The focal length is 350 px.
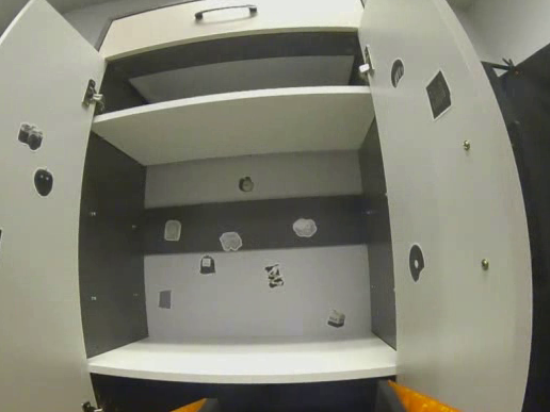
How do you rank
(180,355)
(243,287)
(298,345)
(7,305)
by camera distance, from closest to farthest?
(7,305) < (180,355) < (298,345) < (243,287)

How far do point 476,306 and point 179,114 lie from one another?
0.546 metres

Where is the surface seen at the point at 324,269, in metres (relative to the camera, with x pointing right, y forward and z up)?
(0.119, 0.794, -0.172)

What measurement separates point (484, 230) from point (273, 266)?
0.611 metres

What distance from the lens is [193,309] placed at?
0.776 meters

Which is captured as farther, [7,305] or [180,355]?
[180,355]

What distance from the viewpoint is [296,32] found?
57.5cm

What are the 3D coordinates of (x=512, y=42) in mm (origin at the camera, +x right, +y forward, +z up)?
(1438, 1526, 1242)

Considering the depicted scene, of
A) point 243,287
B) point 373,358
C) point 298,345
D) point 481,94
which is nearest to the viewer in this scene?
point 481,94

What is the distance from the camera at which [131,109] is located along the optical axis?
54.9cm

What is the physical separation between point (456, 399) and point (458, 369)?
0.036 meters

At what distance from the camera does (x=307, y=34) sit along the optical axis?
0.582 m

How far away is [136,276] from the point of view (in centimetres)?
74.1

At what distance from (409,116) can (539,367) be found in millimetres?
1191

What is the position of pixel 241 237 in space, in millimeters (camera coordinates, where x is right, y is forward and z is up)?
(-81, 813, -86)

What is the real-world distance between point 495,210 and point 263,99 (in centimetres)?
42.5

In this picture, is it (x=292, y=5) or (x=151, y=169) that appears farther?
(x=151, y=169)

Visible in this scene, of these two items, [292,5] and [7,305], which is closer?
[7,305]

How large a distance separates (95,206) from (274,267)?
0.437m

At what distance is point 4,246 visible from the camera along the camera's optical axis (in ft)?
1.045

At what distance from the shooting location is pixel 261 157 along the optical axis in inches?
33.64

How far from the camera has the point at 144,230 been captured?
0.809 meters

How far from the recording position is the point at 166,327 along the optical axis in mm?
767
